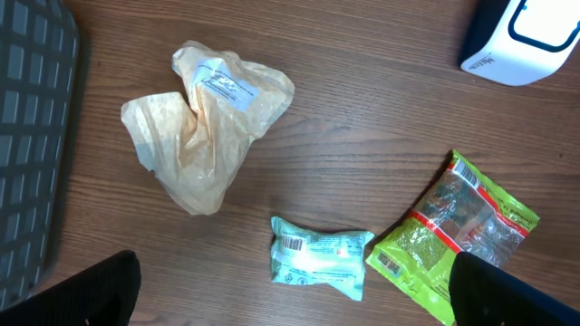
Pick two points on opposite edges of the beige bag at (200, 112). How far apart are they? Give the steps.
Real span ≈ 15.8 cm
Edges: (157, 176), (238, 57)
Apparent span = √((238 − 157)² + (176 − 57)²) = 144 px
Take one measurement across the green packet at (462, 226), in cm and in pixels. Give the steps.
Real span ≈ 18.3 cm
Edges: (407, 294), (497, 185)
Apparent span = √((497 − 407)² + (294 − 185)²) = 141 px
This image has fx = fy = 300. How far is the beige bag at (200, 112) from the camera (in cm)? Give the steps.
Depth = focal length × real span / apparent span = 300 × 15.8 / 144 = 32.9 cm
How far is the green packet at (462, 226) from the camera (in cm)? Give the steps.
Depth = focal length × real span / apparent span = 300 × 18.3 / 141 = 38.9 cm
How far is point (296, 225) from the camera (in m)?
0.379
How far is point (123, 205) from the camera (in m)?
0.364
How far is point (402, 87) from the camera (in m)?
0.376
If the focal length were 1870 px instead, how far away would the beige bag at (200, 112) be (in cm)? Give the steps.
Depth = focal length × real span / apparent span = 1870 × 15.8 / 144 = 205.2 cm
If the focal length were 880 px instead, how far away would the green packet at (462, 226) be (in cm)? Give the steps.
Depth = focal length × real span / apparent span = 880 × 18.3 / 141 = 114.2 cm
